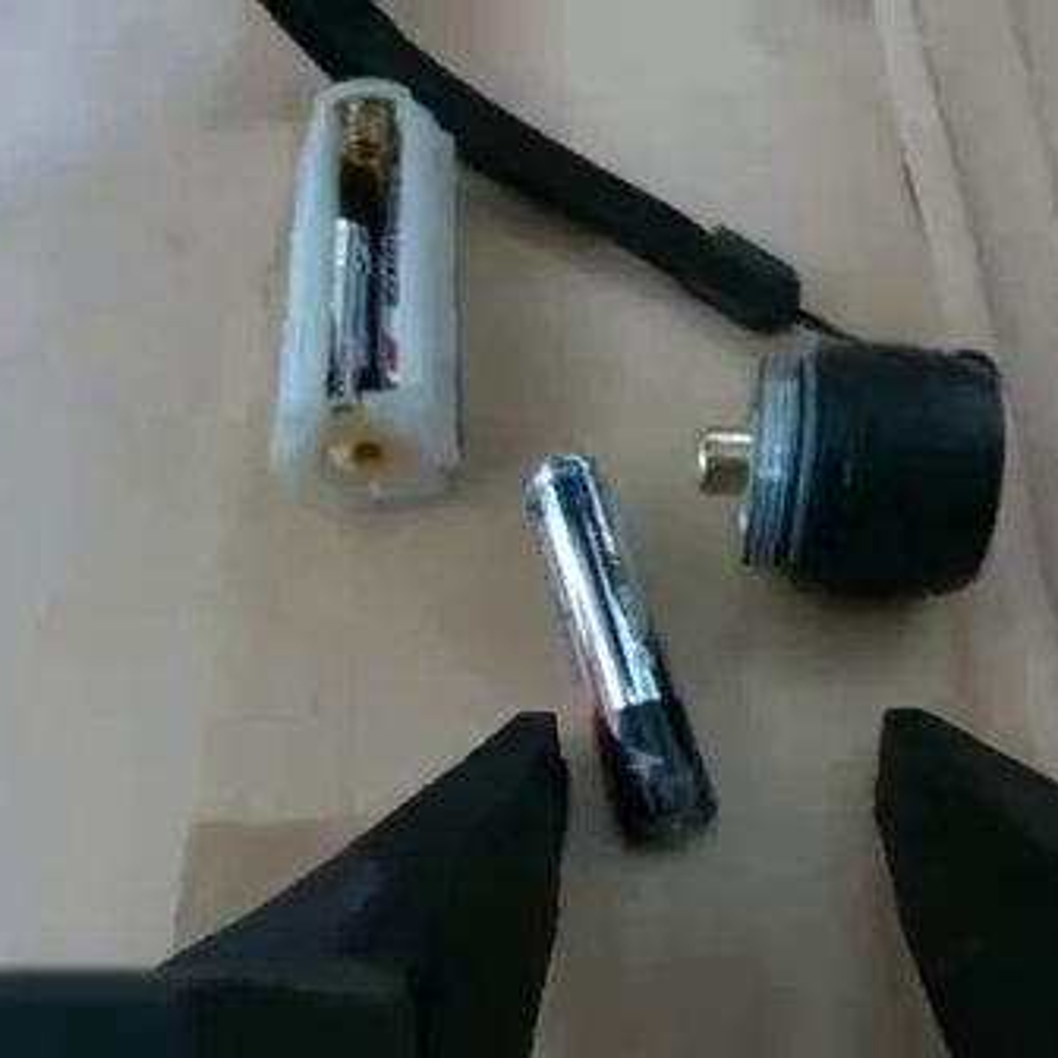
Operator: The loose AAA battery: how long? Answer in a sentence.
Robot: In real life, the loose AAA battery is about 4.3 centimetres long.
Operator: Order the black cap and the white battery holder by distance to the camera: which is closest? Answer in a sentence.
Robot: In the comparison between the black cap and the white battery holder, the closer to the camera is the black cap.
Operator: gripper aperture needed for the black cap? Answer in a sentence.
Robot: The span of the black cap from edge to edge is 3.0 centimetres.
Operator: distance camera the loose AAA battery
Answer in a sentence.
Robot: The estimated depth of the loose AAA battery from the camera is 10.5 centimetres.
